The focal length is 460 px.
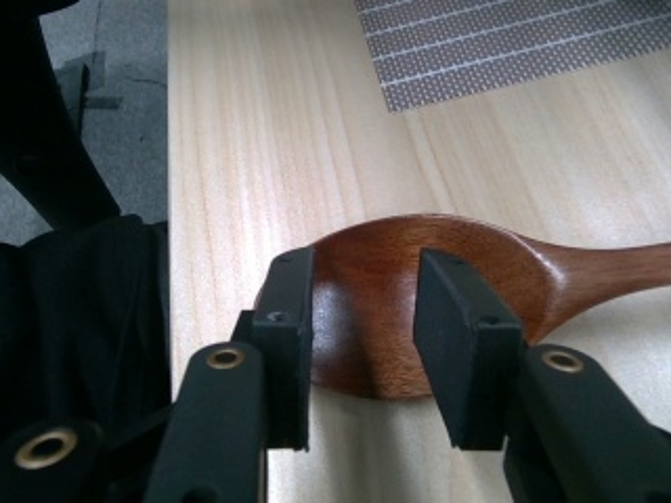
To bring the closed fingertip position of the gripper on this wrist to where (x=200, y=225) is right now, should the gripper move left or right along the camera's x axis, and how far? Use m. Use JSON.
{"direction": "left", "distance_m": 0.047}

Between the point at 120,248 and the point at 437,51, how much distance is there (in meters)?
0.214

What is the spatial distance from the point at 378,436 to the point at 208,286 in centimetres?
6.2

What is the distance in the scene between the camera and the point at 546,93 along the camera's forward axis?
0.470ft

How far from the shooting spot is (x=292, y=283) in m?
0.079

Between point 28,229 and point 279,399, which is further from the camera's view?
point 28,229

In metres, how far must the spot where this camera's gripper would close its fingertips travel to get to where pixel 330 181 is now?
0.040

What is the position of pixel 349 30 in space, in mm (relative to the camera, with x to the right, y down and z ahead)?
(5, -82, 169)

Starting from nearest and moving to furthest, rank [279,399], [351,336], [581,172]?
[279,399] < [351,336] < [581,172]

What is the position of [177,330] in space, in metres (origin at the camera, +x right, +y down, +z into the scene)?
(-0.045, 0.022, 0.127)

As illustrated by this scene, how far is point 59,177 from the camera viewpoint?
351 mm

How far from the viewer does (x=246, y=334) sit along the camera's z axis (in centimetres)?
7.3

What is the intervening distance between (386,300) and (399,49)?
105 mm

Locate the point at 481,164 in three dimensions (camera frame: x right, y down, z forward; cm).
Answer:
(4.3, -2.6, 13.6)

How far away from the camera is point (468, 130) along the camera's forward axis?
141 mm

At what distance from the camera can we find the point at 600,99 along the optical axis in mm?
139

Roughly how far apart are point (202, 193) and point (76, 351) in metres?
0.139

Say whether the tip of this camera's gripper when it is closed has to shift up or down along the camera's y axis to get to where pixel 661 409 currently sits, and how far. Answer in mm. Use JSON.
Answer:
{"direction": "down", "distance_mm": 28}

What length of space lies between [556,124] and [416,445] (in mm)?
101

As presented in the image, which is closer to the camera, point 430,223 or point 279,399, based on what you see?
point 279,399

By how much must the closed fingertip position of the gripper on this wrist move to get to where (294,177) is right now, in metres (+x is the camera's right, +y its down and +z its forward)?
(-0.018, -0.030, 0.031)

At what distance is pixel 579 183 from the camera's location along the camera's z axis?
12.8 centimetres

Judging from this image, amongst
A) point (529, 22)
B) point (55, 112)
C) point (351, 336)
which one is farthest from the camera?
point (55, 112)

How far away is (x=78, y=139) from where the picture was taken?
1.126 ft

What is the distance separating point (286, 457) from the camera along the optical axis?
0.108m

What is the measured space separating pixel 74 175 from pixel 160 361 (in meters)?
0.206
